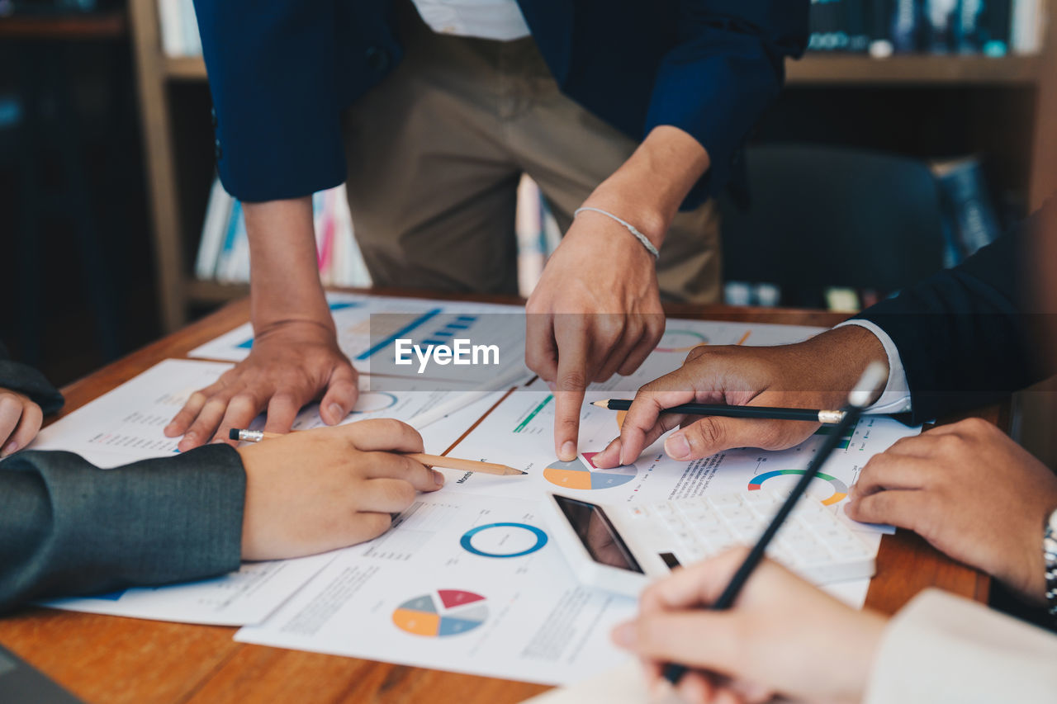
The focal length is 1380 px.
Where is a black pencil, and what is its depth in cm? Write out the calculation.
Location: (797, 493)
Opposite edges: (670, 680), (883, 366)
Span in pixels = √((883 − 670)² + (680 − 366)²) = 379 px
True span ≈ 17.2 cm
Depth = focal length × true span / span in pixels = 1380 × 17.2 / 379 = 62.6 cm
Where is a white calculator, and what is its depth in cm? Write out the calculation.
Location: (699, 537)
Opposite edges: (553, 531), (873, 550)
Span in pixels = √((873 − 553)² + (550 − 531)²) = 321 px
True span ≈ 16.8 cm
Depth = focal length × true span / span in pixels = 1380 × 16.8 / 321 = 72.2 cm
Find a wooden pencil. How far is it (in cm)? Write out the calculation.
Location: (414, 455)
Opposite edges: (229, 432), (528, 473)
Span in pixels = √((528 − 229)² + (473 − 432)²) = 302 px
True span ≈ 17.5 cm
Depth = focal length × true span / span in pixels = 1380 × 17.5 / 302 = 80.0 cm
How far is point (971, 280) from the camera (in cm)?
94.4
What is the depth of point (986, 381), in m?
0.917
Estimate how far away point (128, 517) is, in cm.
71.1
